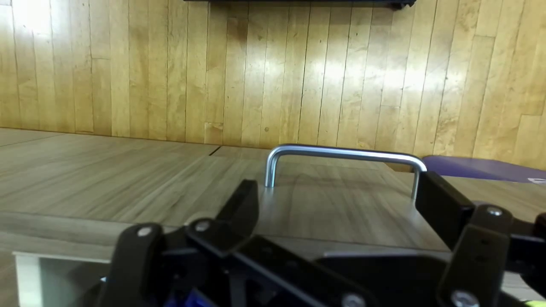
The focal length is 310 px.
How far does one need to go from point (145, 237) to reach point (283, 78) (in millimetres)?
848

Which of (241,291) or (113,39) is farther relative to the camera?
(113,39)

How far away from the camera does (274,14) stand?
883 millimetres

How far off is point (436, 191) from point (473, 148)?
935 millimetres

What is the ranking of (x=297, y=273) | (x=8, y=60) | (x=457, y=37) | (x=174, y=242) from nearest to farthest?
(x=297, y=273)
(x=174, y=242)
(x=457, y=37)
(x=8, y=60)

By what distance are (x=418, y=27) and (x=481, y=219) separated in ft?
3.000

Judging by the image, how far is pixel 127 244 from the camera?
9.8 cm

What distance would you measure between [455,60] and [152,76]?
0.880 meters

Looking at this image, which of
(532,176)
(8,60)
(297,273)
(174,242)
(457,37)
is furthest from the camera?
(8,60)

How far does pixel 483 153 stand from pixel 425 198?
944mm

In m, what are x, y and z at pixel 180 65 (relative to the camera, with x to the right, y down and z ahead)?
(-0.280, -0.250, 0.917)

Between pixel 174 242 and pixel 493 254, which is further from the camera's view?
pixel 174 242

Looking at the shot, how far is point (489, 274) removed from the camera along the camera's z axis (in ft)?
0.247

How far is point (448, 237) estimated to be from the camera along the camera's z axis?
13.1 cm

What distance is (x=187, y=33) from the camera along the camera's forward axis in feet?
2.956

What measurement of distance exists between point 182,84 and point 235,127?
0.201 meters

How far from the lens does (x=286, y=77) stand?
2.991ft

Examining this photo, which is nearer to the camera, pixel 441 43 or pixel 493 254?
pixel 493 254

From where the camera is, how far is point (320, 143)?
0.940 metres

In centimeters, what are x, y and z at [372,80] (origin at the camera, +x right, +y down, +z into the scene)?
(28.1, -20.1, 90.4)

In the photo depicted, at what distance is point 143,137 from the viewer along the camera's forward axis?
95.8 centimetres

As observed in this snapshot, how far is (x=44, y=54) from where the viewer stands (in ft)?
3.049

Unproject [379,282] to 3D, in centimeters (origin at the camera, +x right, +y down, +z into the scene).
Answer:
(2.8, 3.6, 8.4)
